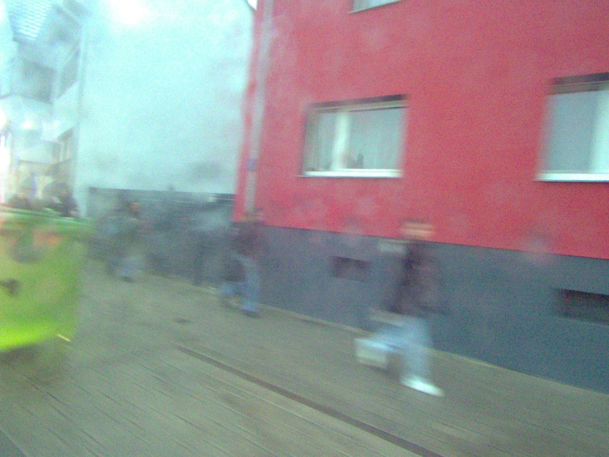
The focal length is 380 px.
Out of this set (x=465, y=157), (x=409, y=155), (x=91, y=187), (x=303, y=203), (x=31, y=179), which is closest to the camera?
(x=465, y=157)

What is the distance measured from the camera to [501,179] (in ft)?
15.7

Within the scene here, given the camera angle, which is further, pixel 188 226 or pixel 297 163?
pixel 188 226

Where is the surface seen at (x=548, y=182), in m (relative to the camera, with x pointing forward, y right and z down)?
(4.55, 2.96, -0.53)

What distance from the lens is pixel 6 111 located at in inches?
539

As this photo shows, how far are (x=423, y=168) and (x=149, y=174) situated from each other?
9.12 metres

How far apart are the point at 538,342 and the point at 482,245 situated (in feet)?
4.19

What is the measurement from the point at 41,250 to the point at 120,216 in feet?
14.7

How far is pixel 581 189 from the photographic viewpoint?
434 centimetres

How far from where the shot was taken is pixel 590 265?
4.24m

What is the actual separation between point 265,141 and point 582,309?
531 cm

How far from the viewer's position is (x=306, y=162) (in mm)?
6590

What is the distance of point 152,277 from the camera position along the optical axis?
8168 millimetres

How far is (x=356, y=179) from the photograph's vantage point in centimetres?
588

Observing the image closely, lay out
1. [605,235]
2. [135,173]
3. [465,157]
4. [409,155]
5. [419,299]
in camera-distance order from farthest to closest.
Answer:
[135,173]
[409,155]
[465,157]
[605,235]
[419,299]

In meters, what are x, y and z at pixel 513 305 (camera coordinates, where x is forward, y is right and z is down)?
(4.62, 2.60, 0.92)

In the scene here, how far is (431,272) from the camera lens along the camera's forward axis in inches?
150

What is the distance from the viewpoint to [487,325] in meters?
4.75

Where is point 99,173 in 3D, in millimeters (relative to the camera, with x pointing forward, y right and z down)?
(10670, -5767, -1479)

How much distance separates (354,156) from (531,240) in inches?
119

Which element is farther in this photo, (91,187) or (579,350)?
(91,187)

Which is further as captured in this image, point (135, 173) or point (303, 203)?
point (135, 173)

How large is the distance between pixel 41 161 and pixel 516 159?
50.9ft
